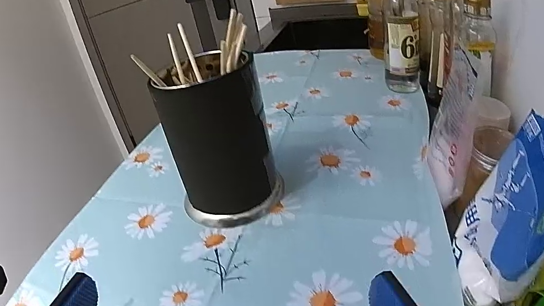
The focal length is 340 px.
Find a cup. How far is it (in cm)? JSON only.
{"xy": [211, 121], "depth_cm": 29.8}
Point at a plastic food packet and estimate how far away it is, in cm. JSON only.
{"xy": [454, 124], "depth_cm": 25.7}
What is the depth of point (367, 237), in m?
0.306
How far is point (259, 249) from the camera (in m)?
0.329
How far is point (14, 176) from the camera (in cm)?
130.4
